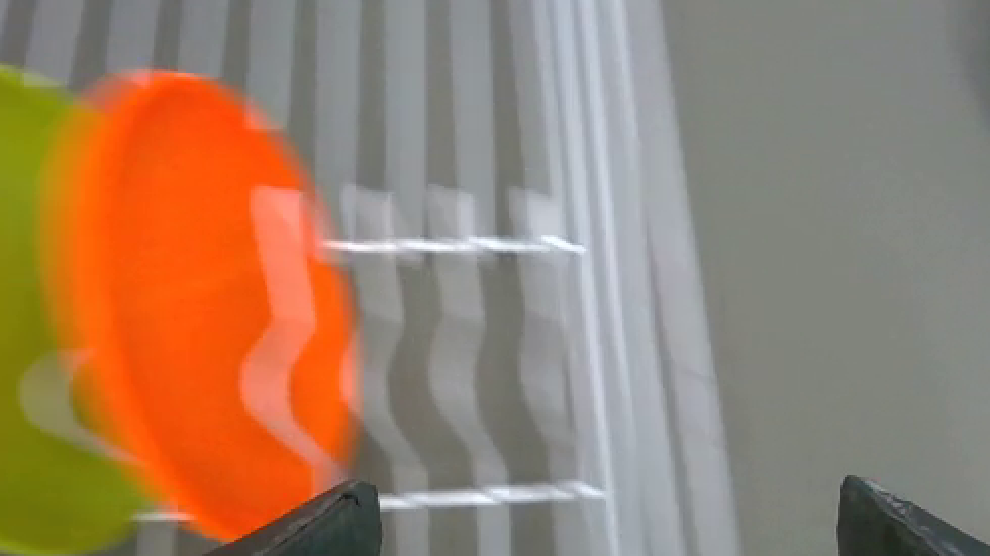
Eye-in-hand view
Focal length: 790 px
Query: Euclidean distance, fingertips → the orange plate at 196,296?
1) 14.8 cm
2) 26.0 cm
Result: 1
